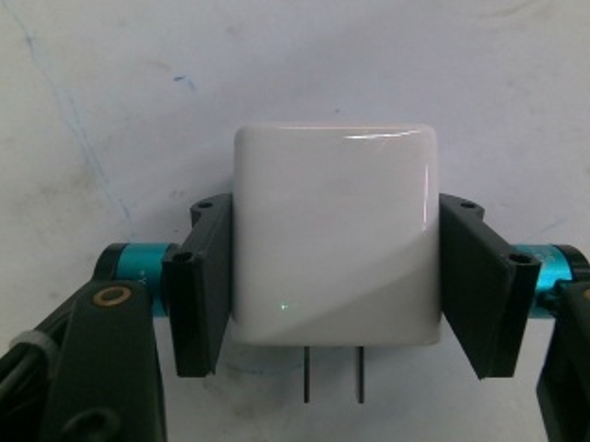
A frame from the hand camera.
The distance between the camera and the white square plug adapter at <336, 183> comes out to 3.3 in.
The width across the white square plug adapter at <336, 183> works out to 1.7 in.
